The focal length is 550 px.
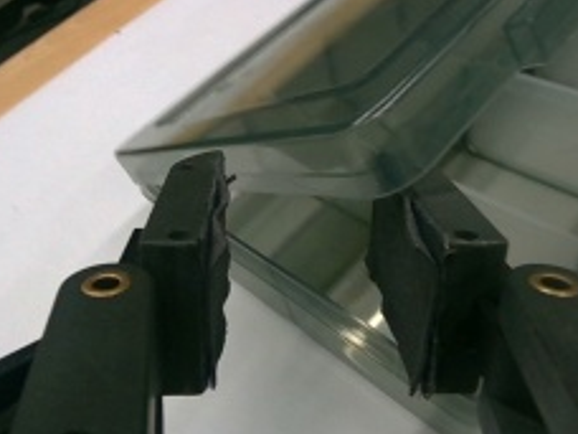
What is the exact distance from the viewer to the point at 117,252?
0.220 m

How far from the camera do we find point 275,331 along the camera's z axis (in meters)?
0.182

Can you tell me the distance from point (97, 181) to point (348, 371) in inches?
5.91

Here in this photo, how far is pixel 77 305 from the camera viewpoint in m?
0.068

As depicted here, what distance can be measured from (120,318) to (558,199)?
0.169m

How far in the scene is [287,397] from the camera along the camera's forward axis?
6.57 inches

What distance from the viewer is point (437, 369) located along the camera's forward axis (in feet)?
0.270

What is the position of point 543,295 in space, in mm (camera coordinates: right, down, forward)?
(32, 10, 71)

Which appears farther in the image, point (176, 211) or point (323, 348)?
point (323, 348)

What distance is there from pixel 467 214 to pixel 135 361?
5.5 centimetres

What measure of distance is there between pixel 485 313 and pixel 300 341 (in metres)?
0.106

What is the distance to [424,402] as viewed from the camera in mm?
147

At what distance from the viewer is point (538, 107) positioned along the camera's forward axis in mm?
175

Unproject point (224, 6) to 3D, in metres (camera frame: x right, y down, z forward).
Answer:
(-0.039, -0.126, 0.329)

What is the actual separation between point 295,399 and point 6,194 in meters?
0.180

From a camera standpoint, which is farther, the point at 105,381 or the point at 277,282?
the point at 277,282

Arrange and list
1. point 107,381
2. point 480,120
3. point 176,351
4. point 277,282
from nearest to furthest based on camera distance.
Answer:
1. point 107,381
2. point 176,351
3. point 277,282
4. point 480,120

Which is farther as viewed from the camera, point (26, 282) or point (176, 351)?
point (26, 282)

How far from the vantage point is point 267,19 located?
308 millimetres

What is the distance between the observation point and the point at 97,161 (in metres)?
0.261

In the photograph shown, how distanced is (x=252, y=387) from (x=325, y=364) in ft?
0.079

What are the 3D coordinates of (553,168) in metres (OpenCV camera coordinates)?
(0.088, -0.016, 0.188)

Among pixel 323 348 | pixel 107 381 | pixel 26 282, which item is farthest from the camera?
pixel 26 282
